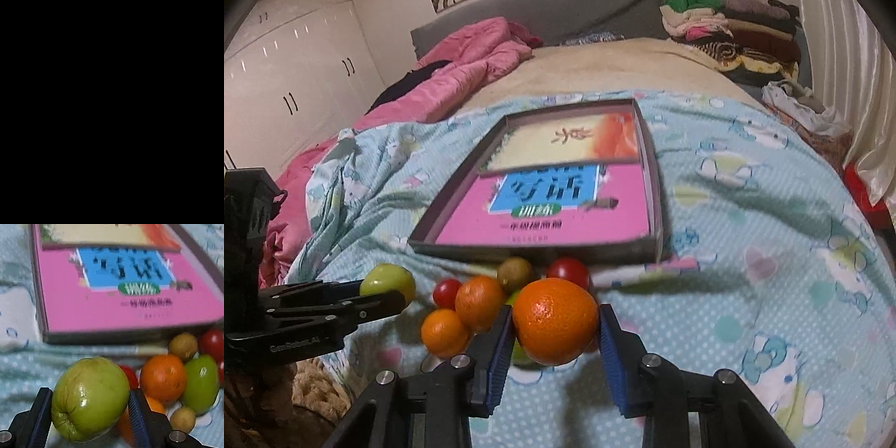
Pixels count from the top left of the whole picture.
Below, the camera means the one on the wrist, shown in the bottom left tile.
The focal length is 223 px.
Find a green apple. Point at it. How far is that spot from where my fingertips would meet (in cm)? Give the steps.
Where the fingertips would meet: pixel (92, 395), depth ≈ 13.1 cm
Green apple: pixel (90, 399), depth ≈ 10.0 cm
Forward = object depth - fingertip depth = 10.0 - 13.1 = -3.1 cm
Right of the fingertips ≈ -0.1 cm
Down from the fingertips ≈ -0.6 cm
Total distance = √(forward² + right² + down²) = √((-3.1)² + (-0.1)² + (-0.6)²) = 3.2 cm
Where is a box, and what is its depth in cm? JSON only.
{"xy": [220, 281], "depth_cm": 24.5}
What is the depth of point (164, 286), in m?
0.247
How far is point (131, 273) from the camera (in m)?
0.249
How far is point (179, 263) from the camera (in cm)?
28.3
